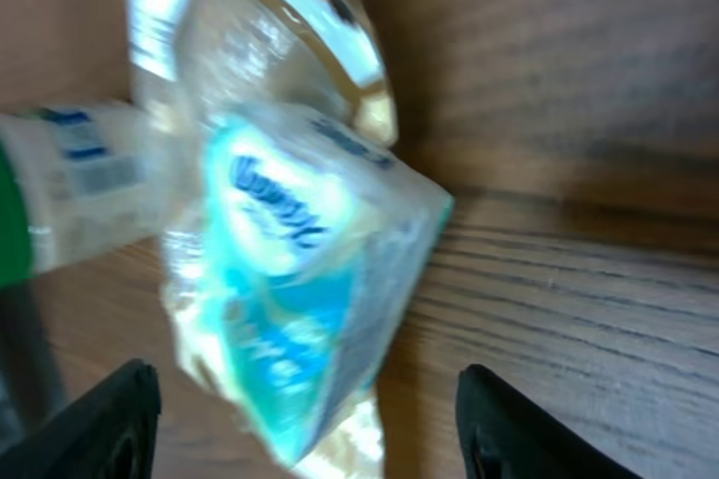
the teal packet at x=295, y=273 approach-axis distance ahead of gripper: 12 mm
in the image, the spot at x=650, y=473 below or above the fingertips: below
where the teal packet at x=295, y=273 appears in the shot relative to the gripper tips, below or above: above
